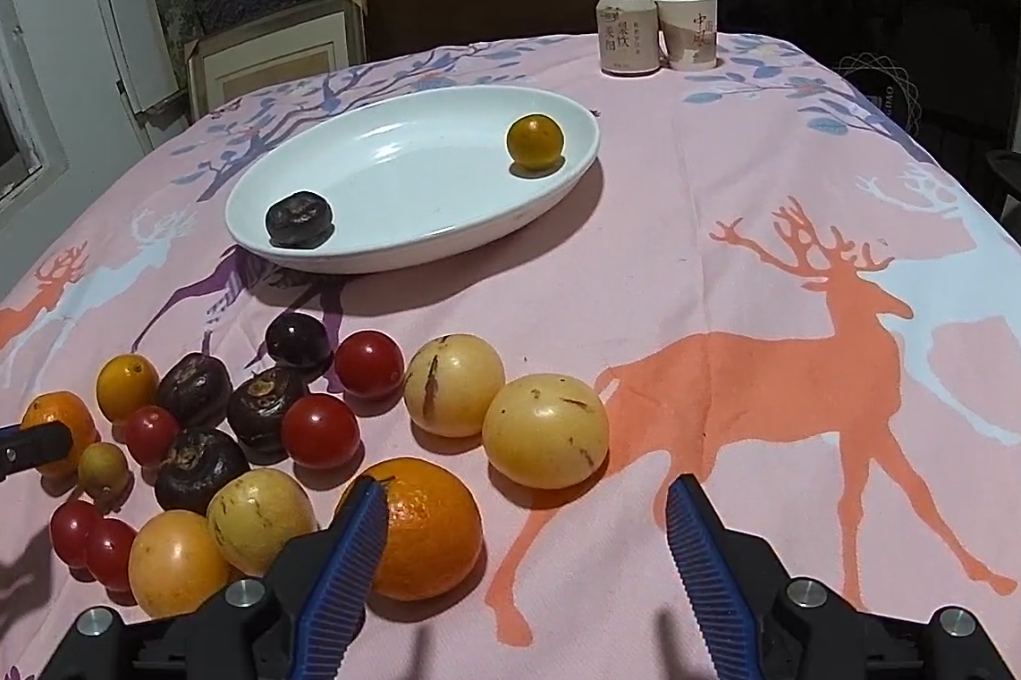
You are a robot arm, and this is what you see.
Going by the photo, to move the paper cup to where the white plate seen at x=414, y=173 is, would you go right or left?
left
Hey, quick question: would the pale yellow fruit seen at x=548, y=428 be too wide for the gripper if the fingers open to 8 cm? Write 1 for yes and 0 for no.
0
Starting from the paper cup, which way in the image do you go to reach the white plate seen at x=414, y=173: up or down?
down
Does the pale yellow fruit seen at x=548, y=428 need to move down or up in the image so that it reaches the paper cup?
up
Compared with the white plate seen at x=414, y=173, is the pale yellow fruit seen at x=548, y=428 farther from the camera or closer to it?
closer
